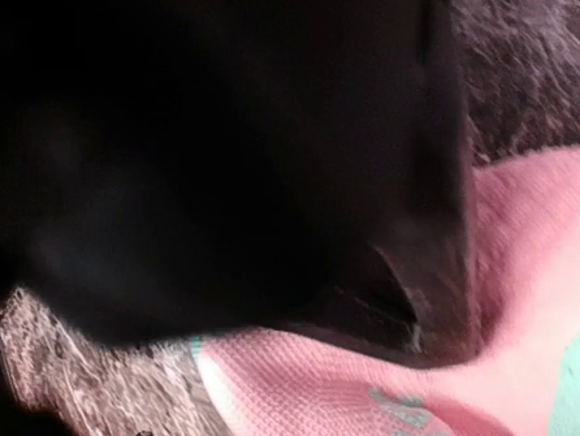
[request] distance from camera to the surface at <507, 100>?
[reply] about 8.9 cm
[request] What depth would a depth sensor at the camera report for the surface at <520, 80>?
[reply] about 8.8 cm
[request] Given 4 cm, is the surface at <540, 147> nearer the camera than that?
[reply] no
[request] Less than 6 cm from the camera: is that where the surface at <549, 46> is?
[reply] no
